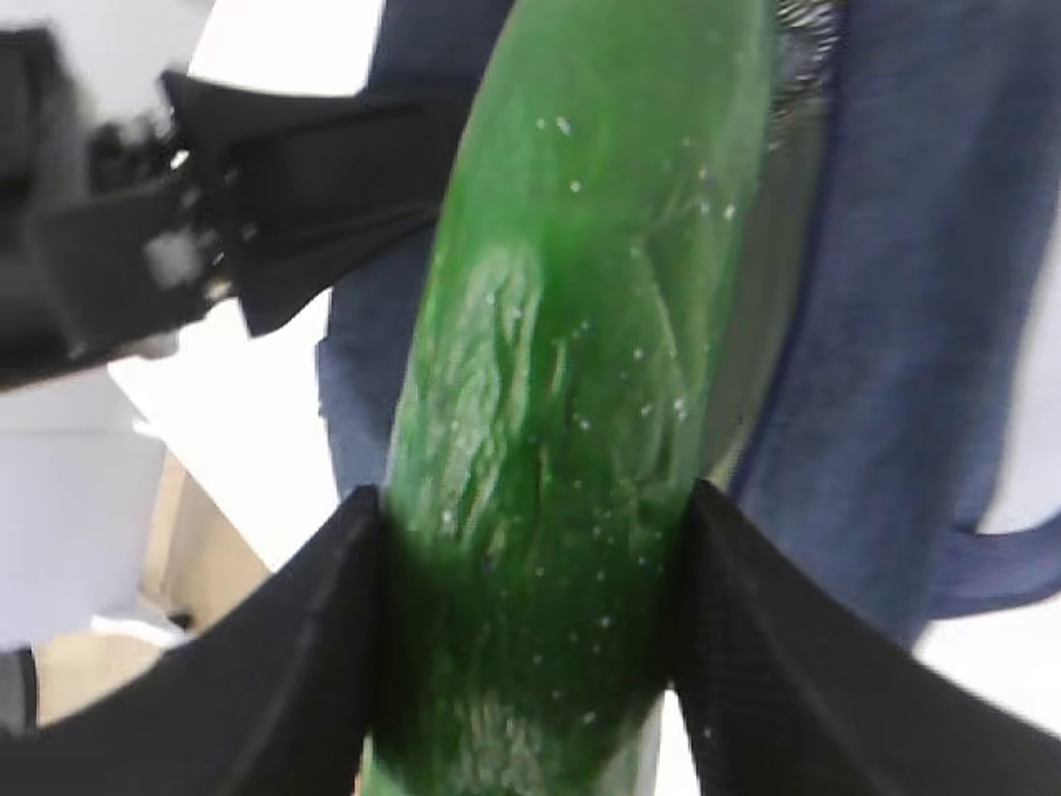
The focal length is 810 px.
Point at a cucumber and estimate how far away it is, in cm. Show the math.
Pixel: (547, 443)
Opposite edges: (408, 368), (702, 422)
Span in the image = √((702 − 408)² + (422 − 368)²) = 299 px
Actual span ≈ 3.7 cm
Distance = focal length × actual span / span in the image = 810 × 3.7 / 299 = 10.0 cm
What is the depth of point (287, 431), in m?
0.518
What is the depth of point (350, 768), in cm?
9.6
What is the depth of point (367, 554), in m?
0.101
